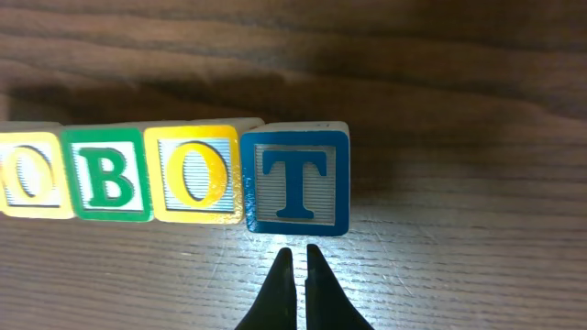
### Which way to the yellow block at x=193, y=152 from the tool tip, left or right? Reply in plain English.
Confirmed: left.

### Depth estimate for the yellow block at x=193, y=152, please. Reply in plain English.
I'd estimate 86 millimetres.

### Up or down in the image to point at the yellow block at x=193, y=152? Reply in plain English.
Up in the wrist-cam view.

